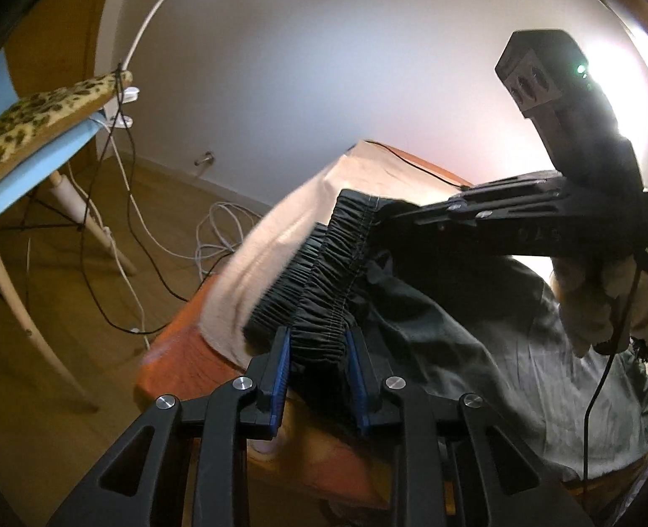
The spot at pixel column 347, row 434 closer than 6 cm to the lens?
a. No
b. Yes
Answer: a. No
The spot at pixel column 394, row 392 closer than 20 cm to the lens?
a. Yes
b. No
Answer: a. Yes
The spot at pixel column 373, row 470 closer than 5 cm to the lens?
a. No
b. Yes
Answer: a. No
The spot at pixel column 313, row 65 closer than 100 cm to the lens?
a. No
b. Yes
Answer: b. Yes
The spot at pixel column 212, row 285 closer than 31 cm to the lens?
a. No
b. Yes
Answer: b. Yes
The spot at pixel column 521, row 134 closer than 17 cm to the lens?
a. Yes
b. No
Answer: b. No
